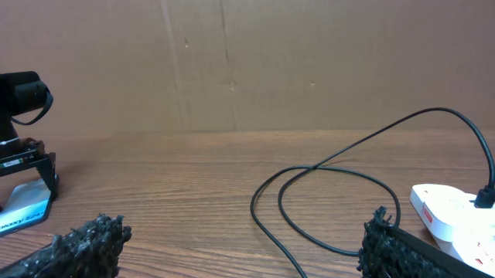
Relative to the end effector, the socket seen at (444,212) falls on the right.
Projected onto the approach axis, the distance from the fingertips to the socket seen at (444,212) comes to 14.2 cm.
